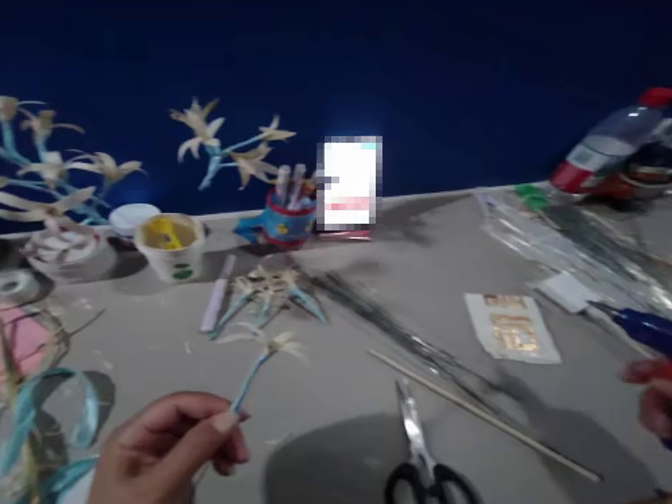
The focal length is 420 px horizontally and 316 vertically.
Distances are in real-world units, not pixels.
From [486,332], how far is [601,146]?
15.05 inches

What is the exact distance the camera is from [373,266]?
0.556 meters

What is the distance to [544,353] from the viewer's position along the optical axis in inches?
19.94

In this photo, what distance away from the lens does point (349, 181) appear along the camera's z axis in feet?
1.792

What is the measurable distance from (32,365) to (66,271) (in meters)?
0.132

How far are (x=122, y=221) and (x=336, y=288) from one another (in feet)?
0.921

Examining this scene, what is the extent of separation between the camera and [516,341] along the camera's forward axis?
1.669 feet

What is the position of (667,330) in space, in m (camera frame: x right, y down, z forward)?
(0.237, 0.074, 0.361)

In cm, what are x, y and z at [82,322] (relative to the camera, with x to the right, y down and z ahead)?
(-27.4, 10.2, 42.2)

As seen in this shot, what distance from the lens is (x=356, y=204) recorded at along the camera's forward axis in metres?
0.549

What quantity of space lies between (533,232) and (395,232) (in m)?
0.190

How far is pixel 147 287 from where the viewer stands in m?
0.472

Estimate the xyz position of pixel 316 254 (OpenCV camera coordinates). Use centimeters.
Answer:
(-2.8, 0.3, 55.4)

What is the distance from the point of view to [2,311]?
410mm

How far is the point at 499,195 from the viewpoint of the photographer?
0.698 m

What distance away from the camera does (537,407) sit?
0.461 meters
